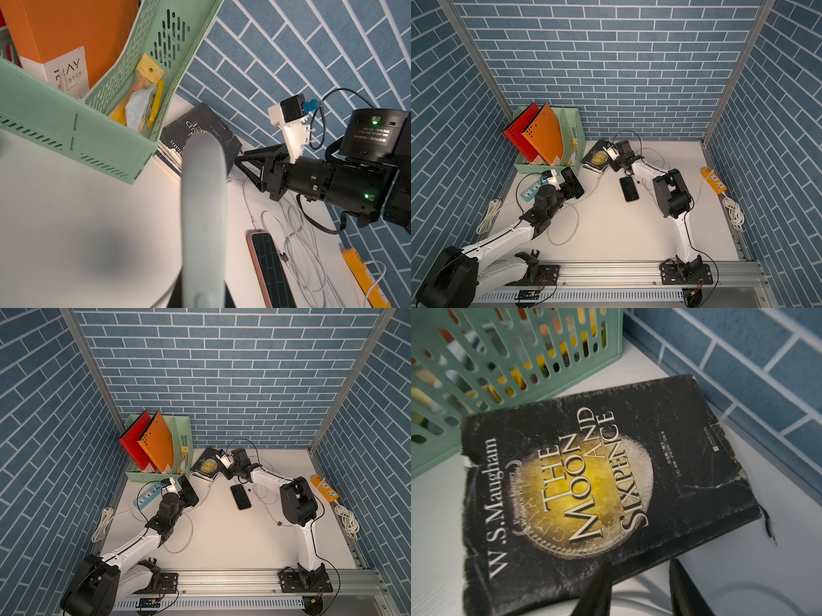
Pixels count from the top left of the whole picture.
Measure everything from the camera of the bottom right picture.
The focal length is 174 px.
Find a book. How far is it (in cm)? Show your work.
Pixel: (600, 481)
Edge pixels: (463, 523), (730, 445)
Size in pixels = sqrt((730 - 463)^2 + (523 - 445)^2) = 278 px
Actual size ≈ 22.6 cm
Distance = focal length * actual size / size in pixels = 174 * 22.6 / 278 = 14.1 cm
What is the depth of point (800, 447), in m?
0.203
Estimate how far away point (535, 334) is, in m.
0.156
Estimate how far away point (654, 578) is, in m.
0.150
